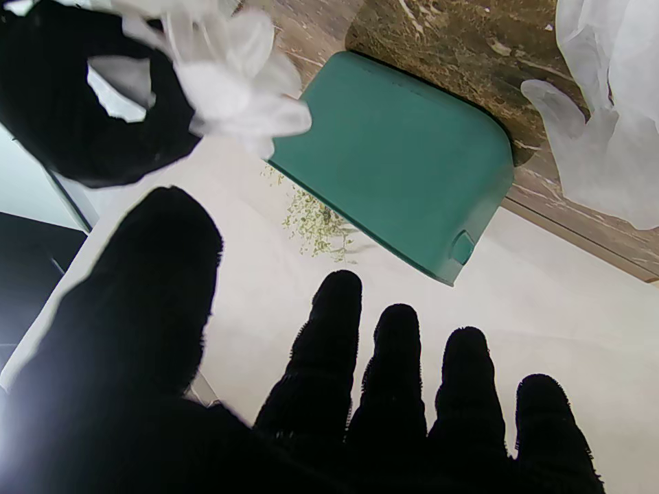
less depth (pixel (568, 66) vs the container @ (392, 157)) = pixel (568, 66)
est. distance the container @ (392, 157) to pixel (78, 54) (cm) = 23.1
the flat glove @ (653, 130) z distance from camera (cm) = 17.3
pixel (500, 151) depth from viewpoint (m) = 0.326
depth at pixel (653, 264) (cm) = 39.2
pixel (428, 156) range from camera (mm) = 326
